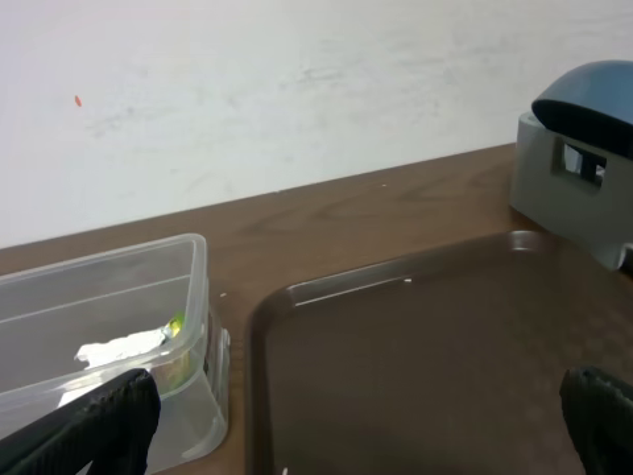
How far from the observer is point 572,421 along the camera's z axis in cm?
8.6

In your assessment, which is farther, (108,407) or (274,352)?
(274,352)

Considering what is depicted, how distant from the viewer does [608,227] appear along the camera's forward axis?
330 millimetres

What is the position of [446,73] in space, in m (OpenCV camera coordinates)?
(0.178, -0.224, 0.568)

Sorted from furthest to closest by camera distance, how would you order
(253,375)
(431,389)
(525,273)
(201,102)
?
(201,102) → (525,273) → (253,375) → (431,389)

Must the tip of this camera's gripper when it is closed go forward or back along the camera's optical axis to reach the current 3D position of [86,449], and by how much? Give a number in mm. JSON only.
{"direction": "back", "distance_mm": 18}

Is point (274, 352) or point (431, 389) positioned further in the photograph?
point (274, 352)

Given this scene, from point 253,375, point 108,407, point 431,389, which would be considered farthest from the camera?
point 253,375

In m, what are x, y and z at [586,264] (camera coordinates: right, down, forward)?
(0.231, 0.023, 0.344)

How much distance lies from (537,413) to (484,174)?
1.213 feet

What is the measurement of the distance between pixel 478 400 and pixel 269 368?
151mm

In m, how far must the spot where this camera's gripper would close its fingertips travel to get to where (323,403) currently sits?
0.21

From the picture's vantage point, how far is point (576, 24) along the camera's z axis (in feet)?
1.81

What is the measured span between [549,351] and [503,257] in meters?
0.12

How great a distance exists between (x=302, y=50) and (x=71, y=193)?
360mm

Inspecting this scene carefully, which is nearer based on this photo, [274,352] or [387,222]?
[274,352]

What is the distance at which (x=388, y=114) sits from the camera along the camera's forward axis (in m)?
0.59

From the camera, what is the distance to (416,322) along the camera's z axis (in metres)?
0.34

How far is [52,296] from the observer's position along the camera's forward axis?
0.34 meters

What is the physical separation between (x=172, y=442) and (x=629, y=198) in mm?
363

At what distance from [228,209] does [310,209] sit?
123 mm

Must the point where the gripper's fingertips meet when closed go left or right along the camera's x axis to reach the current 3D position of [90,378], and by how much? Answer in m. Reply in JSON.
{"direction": "left", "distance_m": 0.118}

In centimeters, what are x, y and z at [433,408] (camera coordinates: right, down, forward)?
(7.5, 10.9, 26.6)

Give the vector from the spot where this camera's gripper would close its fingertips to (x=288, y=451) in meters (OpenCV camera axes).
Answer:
(-0.026, 0.096, 0.167)

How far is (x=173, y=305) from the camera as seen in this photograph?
352 mm

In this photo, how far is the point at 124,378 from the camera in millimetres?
90

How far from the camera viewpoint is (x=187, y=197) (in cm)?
62.1
